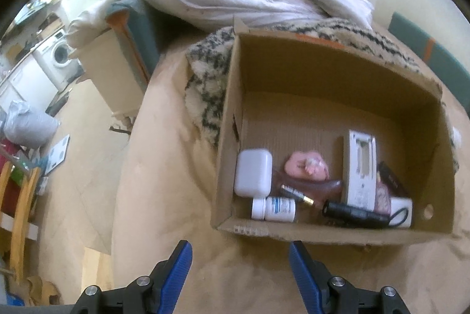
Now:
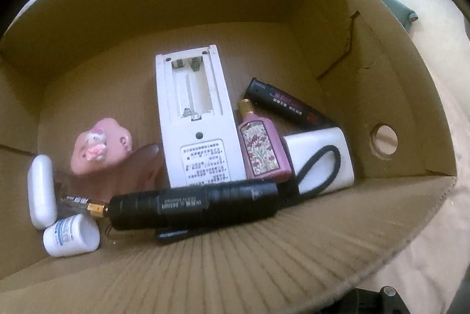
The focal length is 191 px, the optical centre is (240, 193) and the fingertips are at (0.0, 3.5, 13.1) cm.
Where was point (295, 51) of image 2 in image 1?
[402, 146]
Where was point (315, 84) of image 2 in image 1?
[406, 170]
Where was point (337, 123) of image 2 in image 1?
[410, 195]
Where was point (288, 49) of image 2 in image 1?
[399, 143]
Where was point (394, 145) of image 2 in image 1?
[431, 214]
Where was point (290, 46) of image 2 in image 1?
[401, 142]
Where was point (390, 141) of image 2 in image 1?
[433, 211]
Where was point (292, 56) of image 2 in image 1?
[400, 150]
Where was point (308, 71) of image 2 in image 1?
[405, 161]
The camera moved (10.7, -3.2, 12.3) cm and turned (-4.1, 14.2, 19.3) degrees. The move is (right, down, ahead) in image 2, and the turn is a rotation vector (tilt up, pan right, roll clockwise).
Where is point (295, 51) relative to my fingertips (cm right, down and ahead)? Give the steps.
Match in image 1: (402, 146)
Lens distortion: too large to triangulate
Depth by eye: about 13.7 cm
Right of the camera: about 5.1 cm
Down from the camera: about -13.2 cm
From the fingertips = (right, down, depth) - fingertips = (5.1, -13.2, 13.7) - (0.0, 3.5, 13.1) = (5.1, -16.7, 0.6) cm
Between the fingers? no
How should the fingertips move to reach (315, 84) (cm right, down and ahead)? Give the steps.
Match in image 1: (406, 170)
Lens distortion: too large to triangulate
Depth by eye: about 13.8 cm
Right of the camera: about 6.6 cm
Down from the camera: about -9.5 cm
From the fingertips = (right, down, depth) - fingertips = (6.6, -9.5, 13.8) - (0.0, 3.5, 13.1) = (6.6, -13.0, 0.7) cm
Between the fingers? no
